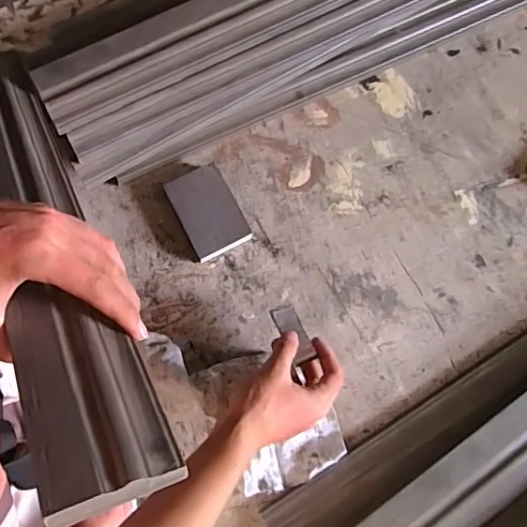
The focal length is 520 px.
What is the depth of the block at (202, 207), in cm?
61.6
